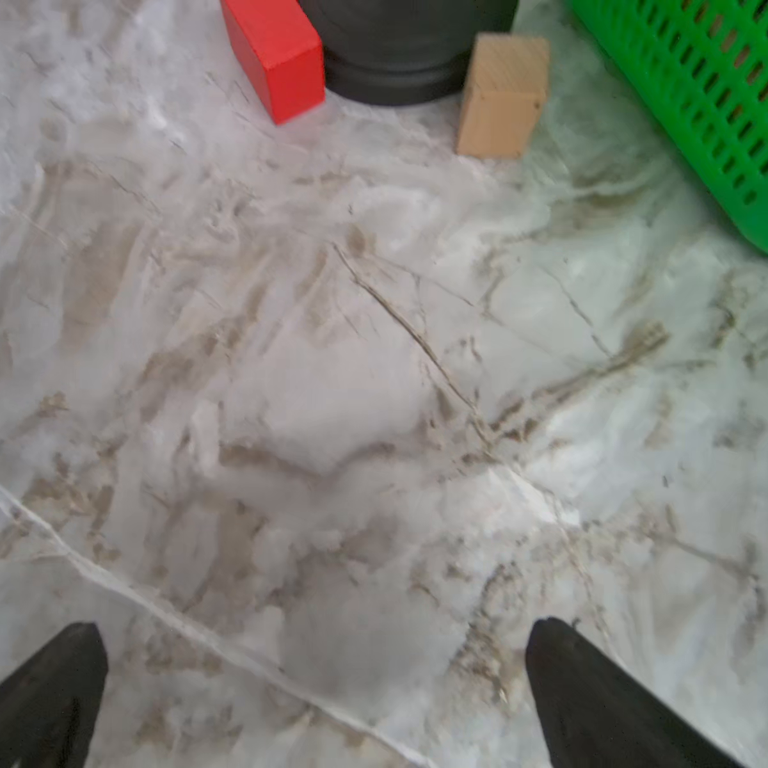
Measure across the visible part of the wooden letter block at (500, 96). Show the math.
Physical size ≈ 3.1 cm
Endpoints: (464, 91), (544, 102)
Size in the image = √((544 - 464)² + (102 - 91)²) = 81 px
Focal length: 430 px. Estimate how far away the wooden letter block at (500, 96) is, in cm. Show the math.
Distance from the camera = focal length · physical size / size in the image = 430 · 3.1 / 81 = 16.5 cm
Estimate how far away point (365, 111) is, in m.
0.208
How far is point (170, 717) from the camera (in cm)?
14.6
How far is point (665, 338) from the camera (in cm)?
16.8
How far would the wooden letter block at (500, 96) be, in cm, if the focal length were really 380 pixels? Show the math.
Distance from the camera = focal length · physical size / size in the image = 380 · 3.1 / 81 = 14.5 cm
